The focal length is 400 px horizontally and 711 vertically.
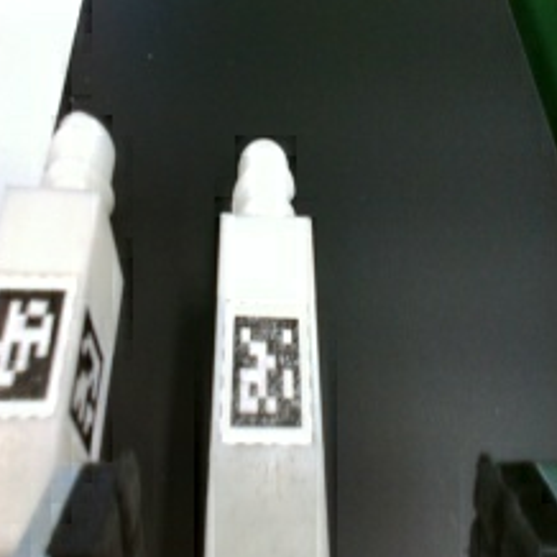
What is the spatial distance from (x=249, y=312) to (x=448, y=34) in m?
0.165

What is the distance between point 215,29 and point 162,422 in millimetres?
119

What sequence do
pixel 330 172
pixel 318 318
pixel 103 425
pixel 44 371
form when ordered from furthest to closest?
1. pixel 330 172
2. pixel 318 318
3. pixel 103 425
4. pixel 44 371

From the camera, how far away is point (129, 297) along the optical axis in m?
0.151

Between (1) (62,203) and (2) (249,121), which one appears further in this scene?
(2) (249,121)

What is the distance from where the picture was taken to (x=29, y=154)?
17.0cm

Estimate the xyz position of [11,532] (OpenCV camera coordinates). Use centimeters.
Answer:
(-6.2, 3.3, 9.5)

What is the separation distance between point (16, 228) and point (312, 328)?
9.0 cm

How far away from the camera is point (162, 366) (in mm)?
144

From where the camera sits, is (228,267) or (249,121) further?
(249,121)

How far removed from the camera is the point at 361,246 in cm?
16.9

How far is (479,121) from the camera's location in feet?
0.657

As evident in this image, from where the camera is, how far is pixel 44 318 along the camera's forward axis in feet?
0.369

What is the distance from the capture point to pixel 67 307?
0.374ft

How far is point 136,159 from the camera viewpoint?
17.2 cm

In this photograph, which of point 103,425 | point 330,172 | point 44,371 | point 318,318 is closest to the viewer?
point 44,371

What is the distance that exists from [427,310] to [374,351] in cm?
2.6

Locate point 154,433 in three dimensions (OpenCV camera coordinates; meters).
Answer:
(-0.041, 0.029, 0.136)

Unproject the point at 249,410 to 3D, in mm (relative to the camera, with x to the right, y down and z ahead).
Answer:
(-8, 20, 108)

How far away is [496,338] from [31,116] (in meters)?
0.201

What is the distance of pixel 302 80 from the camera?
19.8cm

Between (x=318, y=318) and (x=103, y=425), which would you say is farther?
(x=318, y=318)

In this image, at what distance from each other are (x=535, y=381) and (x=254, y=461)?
117mm
